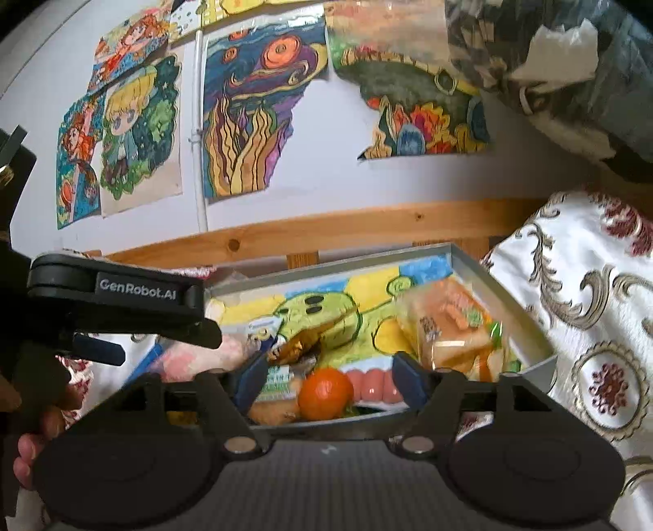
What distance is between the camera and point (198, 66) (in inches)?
18.50

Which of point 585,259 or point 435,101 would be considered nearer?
point 585,259

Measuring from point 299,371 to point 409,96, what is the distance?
47.7cm

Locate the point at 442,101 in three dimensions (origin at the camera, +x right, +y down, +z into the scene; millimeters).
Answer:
(196, -320, 435)

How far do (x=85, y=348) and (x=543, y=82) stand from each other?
50.0 centimetres

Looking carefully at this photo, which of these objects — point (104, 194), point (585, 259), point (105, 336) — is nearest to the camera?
point (585, 259)

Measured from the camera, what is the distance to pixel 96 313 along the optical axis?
0.313 ft

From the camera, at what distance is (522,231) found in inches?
12.43

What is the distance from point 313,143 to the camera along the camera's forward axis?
48.1cm

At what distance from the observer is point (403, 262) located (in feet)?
1.293

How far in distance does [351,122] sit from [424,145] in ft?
0.429

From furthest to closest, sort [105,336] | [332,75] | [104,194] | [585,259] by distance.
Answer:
[104,194]
[332,75]
[105,336]
[585,259]

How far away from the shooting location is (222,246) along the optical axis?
464mm

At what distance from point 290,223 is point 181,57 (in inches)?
19.40

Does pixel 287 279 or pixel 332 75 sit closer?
pixel 287 279

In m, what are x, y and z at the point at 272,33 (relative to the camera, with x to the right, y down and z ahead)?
(-0.116, -0.497, 0.441)

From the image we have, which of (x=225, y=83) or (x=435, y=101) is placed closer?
(x=435, y=101)

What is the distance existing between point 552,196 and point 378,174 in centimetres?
28.0

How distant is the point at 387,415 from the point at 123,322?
0.142 m

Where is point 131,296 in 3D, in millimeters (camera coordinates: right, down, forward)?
(-80, 5, 102)

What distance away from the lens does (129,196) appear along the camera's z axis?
21.37 inches

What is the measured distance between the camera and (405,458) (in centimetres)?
5.3

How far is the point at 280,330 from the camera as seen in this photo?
0.331 metres
